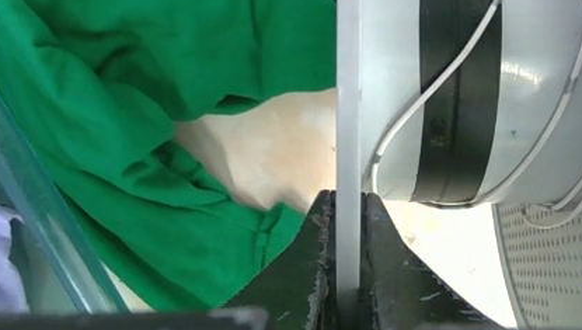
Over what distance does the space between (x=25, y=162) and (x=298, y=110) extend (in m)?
0.139

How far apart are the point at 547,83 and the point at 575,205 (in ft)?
0.122

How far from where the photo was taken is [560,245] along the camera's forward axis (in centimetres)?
16.1

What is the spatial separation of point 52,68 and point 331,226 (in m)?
0.163

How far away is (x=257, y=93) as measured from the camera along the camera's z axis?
0.298m

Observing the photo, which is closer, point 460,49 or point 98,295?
point 460,49

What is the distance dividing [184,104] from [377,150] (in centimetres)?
16.3

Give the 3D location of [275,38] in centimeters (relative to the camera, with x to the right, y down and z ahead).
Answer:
(-0.7, -6.0, 28.7)

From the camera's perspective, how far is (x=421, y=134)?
0.449 ft

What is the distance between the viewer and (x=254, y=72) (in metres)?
0.292

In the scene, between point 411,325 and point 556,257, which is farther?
point 556,257

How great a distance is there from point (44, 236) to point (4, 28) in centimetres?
7.9

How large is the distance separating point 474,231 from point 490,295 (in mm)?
37

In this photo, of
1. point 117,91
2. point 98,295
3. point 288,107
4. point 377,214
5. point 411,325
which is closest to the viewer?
point 411,325

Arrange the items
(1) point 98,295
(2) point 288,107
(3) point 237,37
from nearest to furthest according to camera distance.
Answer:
1. (1) point 98,295
2. (3) point 237,37
3. (2) point 288,107

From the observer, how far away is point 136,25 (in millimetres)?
266

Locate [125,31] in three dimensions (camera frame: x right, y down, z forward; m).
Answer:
(-0.072, -0.059, 0.271)

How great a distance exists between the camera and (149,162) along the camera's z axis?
10.30 inches

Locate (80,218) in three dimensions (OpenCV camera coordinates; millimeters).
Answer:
(-95, 24, 289)

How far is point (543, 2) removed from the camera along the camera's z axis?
0.428 ft

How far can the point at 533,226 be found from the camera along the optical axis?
0.177m

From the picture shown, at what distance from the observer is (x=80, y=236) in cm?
23.6
